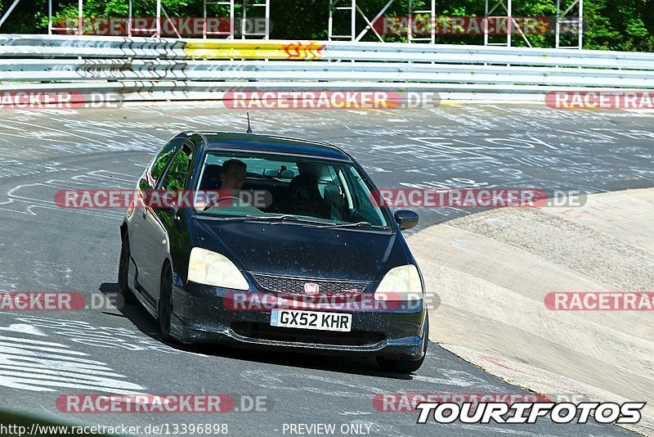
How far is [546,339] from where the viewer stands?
22.4 metres

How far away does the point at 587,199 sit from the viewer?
34.9 meters

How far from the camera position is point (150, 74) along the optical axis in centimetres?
4375

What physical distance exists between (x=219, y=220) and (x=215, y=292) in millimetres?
1352

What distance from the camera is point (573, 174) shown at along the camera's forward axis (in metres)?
38.5

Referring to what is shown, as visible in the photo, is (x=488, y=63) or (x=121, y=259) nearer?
(x=121, y=259)

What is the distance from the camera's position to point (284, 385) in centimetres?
1346

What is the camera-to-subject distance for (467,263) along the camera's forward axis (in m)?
26.2

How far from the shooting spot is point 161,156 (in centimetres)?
1870

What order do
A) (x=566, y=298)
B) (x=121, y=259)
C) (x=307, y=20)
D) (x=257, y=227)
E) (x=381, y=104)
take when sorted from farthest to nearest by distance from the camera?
(x=307, y=20) > (x=381, y=104) > (x=566, y=298) > (x=121, y=259) > (x=257, y=227)

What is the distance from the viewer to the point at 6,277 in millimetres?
18219

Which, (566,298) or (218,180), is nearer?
(218,180)

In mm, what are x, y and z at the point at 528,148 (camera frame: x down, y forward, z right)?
(-1312, 42594, 3781)

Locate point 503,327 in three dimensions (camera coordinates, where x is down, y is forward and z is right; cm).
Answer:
(105, 2183, 170)

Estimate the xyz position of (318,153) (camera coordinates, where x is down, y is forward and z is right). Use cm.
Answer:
(-50, 1731, -7)

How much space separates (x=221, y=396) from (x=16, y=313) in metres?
3.82

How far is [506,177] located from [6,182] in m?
11.2

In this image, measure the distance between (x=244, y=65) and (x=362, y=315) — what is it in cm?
3223

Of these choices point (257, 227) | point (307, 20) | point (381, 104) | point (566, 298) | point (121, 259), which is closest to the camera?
point (257, 227)

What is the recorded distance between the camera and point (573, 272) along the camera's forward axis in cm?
2841

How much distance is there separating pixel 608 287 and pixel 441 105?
23391 millimetres

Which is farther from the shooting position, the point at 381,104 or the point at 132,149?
the point at 381,104

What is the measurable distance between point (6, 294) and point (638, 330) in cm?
1063
